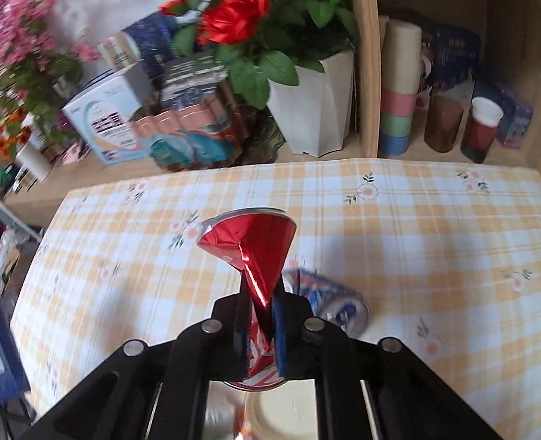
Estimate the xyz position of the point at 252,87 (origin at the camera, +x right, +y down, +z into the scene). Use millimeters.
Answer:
(-19, -148, 251)

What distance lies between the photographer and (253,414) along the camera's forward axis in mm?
194

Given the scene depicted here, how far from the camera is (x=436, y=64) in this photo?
390 mm

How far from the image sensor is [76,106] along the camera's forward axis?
444mm

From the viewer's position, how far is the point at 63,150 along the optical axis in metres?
0.86

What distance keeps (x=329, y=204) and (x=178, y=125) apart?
28.2 centimetres

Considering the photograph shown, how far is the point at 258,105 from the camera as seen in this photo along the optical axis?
10.54 inches

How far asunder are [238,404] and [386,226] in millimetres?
277

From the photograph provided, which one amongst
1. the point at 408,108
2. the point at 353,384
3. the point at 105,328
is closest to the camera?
the point at 353,384

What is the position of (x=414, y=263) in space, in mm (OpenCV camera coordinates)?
(176, 52, 264)

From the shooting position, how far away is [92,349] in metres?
0.27

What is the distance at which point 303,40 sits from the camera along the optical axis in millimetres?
257

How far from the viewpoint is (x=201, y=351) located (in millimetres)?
65

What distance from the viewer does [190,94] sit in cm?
45.6

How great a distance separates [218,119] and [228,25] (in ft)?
0.67

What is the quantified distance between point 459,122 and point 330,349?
0.47m

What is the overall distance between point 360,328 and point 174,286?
0.24m

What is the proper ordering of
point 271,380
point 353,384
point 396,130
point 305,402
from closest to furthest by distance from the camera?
point 353,384 → point 271,380 → point 305,402 → point 396,130

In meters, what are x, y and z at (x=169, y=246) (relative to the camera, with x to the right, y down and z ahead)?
(-0.152, 0.041, 0.356)

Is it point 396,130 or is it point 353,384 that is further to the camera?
point 396,130

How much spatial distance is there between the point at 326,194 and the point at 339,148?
0.13 meters

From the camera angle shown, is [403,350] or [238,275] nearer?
[403,350]

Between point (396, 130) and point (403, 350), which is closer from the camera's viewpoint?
point (403, 350)
